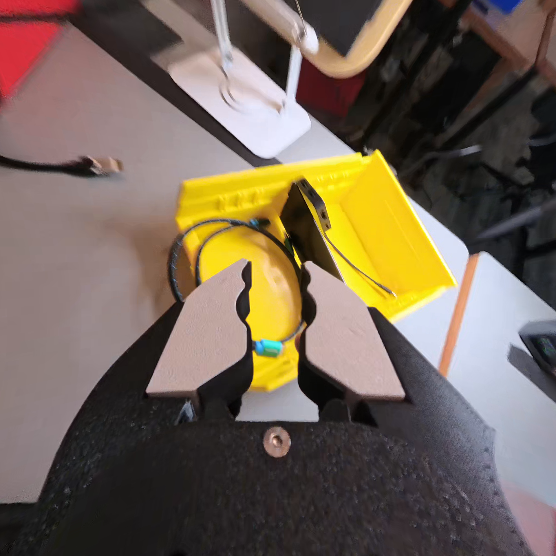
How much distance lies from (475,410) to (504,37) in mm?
1406

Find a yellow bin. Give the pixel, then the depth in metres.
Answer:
(391,240), 0.353 metres

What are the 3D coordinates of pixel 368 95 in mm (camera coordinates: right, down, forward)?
(701, -1416, 1806)

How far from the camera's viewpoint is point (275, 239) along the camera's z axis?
33.3 centimetres

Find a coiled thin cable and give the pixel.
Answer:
[236,223]

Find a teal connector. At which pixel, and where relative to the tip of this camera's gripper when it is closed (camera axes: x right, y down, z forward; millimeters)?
(268, 347), offset (-10, 84, 111)

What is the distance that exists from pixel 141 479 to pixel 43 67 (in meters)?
0.55

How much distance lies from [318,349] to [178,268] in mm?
275

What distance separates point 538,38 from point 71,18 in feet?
5.78

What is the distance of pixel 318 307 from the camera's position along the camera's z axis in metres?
0.09

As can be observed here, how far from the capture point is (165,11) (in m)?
0.44

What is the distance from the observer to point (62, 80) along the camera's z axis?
13.29 inches

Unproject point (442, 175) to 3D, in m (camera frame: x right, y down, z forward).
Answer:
(1.251, -0.778, 1.769)

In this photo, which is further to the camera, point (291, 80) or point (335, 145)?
point (335, 145)

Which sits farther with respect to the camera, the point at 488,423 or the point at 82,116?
the point at 488,423

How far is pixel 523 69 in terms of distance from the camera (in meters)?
0.94

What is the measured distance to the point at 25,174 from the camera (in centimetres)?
28.7

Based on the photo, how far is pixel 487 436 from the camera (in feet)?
1.12

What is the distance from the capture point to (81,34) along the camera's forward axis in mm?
370

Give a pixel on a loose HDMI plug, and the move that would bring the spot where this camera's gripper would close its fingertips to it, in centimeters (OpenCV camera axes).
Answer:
[99, 165], offset (-22.8, -13.6, 15.5)

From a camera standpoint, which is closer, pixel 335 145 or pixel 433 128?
pixel 335 145

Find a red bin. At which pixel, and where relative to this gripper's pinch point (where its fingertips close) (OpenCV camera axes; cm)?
(24,45), offset (-33.5, -30.0, 16.4)
